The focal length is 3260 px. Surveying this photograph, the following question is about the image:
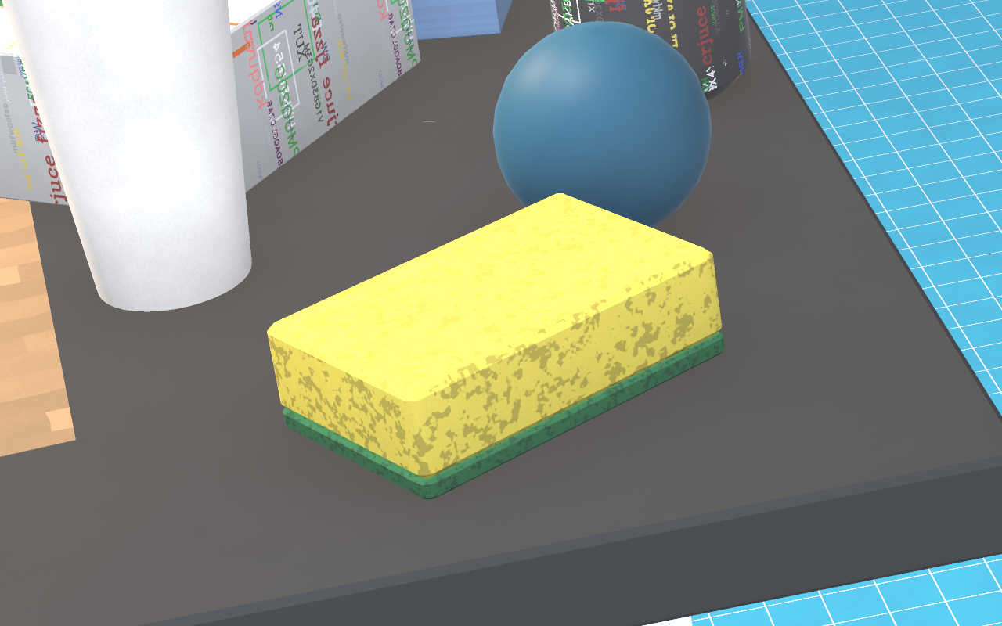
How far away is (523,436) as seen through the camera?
886 millimetres

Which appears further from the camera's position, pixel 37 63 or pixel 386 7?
pixel 386 7

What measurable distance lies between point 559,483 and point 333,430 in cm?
6.9

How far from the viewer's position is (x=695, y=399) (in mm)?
903

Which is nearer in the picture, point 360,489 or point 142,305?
point 360,489

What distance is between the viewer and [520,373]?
879 millimetres

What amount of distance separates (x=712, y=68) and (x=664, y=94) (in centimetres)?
11.5

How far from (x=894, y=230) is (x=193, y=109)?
2.026m

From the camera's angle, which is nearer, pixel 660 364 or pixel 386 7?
pixel 660 364

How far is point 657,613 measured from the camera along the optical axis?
2.802 feet

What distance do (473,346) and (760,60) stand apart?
274 mm

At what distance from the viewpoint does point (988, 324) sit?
9.059ft

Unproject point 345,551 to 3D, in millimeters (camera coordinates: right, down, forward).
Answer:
(-41, 63, 855)

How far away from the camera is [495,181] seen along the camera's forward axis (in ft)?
3.468

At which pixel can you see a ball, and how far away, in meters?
(603,122), 0.963 meters

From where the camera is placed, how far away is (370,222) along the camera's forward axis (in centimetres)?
104.2

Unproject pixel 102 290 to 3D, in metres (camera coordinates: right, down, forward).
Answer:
(-0.124, -0.007, 1.013)

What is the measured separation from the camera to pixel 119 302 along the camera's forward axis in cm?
100.9
